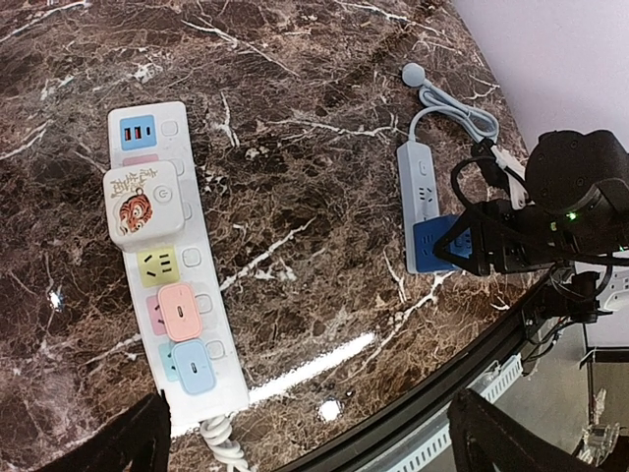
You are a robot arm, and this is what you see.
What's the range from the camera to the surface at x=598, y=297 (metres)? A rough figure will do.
0.41 m
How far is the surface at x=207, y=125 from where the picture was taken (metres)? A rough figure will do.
0.34 m
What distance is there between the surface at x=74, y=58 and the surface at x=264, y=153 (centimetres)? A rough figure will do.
26 cm
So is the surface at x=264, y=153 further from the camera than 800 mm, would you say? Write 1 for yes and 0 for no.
0
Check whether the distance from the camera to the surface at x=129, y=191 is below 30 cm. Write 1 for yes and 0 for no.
1
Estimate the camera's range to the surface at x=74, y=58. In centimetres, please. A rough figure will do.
28 cm
